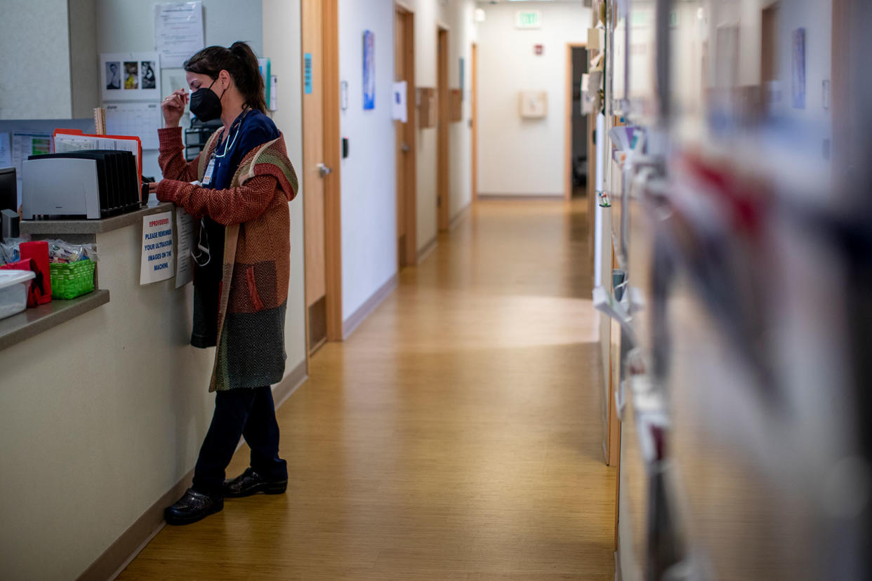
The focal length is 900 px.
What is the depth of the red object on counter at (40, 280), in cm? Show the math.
Opposite edges: (33, 241), (40, 305)
Actual size ≈ 17.6 cm
Apparent size = √((40 - 33)² + (305 - 241)²) = 64 px
Distance from the camera = focal length × actual size / apparent size = 900 × 17.6 / 64 = 247.5 cm
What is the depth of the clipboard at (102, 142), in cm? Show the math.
Opposite edges: (53, 150), (142, 161)
Actual size ≈ 29.3 cm
Apparent size = √((142 - 53)² + (161 - 150)²) = 90 px
Distance from the camera = focal length × actual size / apparent size = 900 × 29.3 / 90 = 293.0 cm
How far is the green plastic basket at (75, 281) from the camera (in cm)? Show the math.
Opposite edges: (50, 279), (94, 279)
Actual size ≈ 12.2 cm
Apparent size = 94 - 50 = 44 px
Distance from the camera = focal length × actual size / apparent size = 900 × 12.2 / 44 = 249.5 cm
